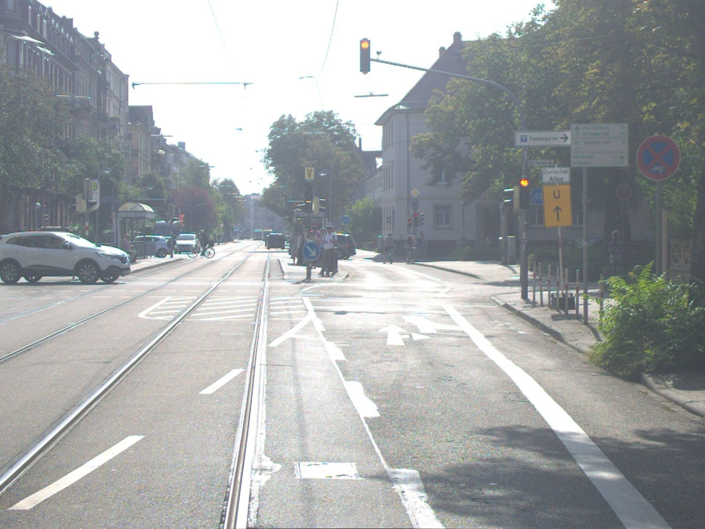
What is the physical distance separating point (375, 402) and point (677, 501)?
5.57m

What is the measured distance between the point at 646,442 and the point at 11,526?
5732 mm

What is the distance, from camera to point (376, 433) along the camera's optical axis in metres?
11.9

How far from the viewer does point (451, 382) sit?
16150mm

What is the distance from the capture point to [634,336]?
1853cm

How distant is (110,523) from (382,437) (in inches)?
150

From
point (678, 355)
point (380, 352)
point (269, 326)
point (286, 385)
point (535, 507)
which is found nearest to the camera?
point (535, 507)

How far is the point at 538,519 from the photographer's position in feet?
27.8

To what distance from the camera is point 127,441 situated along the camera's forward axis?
1106 centimetres

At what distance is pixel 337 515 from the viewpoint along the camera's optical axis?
8.23 metres

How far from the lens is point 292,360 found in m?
18.4

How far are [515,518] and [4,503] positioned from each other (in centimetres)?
298

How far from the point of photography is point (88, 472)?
9.68 metres

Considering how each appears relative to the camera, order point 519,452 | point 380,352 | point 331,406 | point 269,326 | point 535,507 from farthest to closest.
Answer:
point 269,326 > point 380,352 > point 331,406 > point 519,452 > point 535,507

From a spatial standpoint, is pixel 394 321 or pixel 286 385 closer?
pixel 286 385

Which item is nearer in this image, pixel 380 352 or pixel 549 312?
pixel 380 352

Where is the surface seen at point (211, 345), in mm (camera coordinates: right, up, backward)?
(-1912, -1094, -20415)

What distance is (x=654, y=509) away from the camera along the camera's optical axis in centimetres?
885

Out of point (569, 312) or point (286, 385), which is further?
point (569, 312)

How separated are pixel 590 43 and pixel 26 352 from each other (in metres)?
30.4

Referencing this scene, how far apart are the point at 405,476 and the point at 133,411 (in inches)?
158

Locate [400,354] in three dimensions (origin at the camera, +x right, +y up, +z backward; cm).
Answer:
(63, -118, -2000)

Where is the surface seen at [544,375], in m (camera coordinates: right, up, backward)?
(2.25, -1.30, -17.72)
